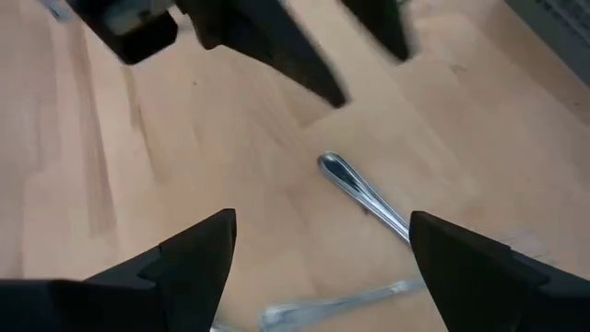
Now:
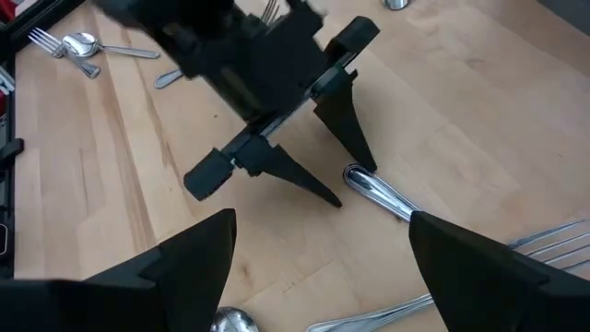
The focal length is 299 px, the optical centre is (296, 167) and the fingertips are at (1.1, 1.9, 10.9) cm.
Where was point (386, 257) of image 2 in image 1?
[349, 248]
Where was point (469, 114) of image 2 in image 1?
[445, 119]
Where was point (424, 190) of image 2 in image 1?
[393, 186]
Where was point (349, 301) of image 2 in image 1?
[306, 286]
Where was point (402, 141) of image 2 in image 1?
[379, 135]
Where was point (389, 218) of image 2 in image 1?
[357, 209]
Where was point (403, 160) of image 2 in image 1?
[377, 154]
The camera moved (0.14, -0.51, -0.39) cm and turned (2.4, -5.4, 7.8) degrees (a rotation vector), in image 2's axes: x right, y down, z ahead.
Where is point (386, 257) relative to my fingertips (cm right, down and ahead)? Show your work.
In image 1: (349, 248)
Lens distortion: small
With the camera's turn undone = (349, 248) rotated by (-2.4, 5.4, -7.8) degrees = (391, 253)
Parallax in x = 391 − 386 = 5 px, too small to triangulate
Estimated depth ≈ 21.7 cm
Right of the camera = (x − centre x) × depth / focal length = (386 − 296) × 21.7 / 299 = 6.5 cm
Down from the camera = (y − centre y) × depth / focal length = (257 − 167) × 21.7 / 299 = 6.5 cm
Offset = (right, down, depth) − fingertips = (6.5, 6.5, 21.7) − (1.1, 1.9, 10.9) = (5.4, 4.6, 10.8) cm
Between the fingers? no
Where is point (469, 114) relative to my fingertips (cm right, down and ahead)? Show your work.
In image 1: (445, 119)
Lens distortion: small
With the camera's turn undone = (445, 119) rotated by (-2.4, 5.4, -7.8) degrees = (473, 107)
Parallax in y = 107 − 114 = -7 px, too small to triangulate
Estimated depth ≈ 23.9 cm
Right of the camera ≈ 14.0 cm
Down from the camera ≈ -4.3 cm
Offset = (right, down, depth) − fingertips = (14.0, -4.3, 23.9) − (1.1, 1.9, 10.9) = (12.9, -6.2, 13.0) cm
Between the fingers? no
